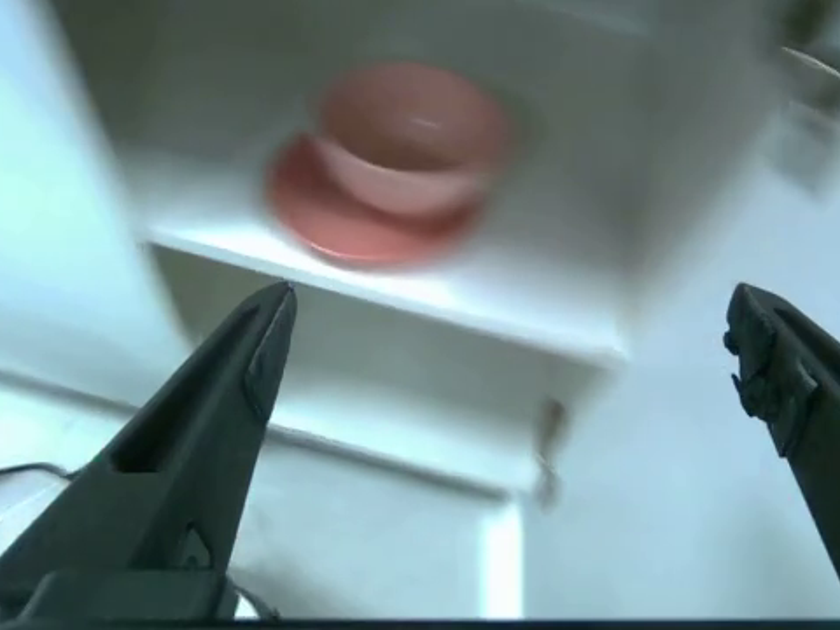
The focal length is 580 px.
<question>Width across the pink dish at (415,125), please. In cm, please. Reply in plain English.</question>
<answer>The width of the pink dish at (415,125) is 13.6 cm.</answer>
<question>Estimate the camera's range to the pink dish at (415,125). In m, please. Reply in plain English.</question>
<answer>The z-distance from the camera to the pink dish at (415,125) is 0.468 m.</answer>
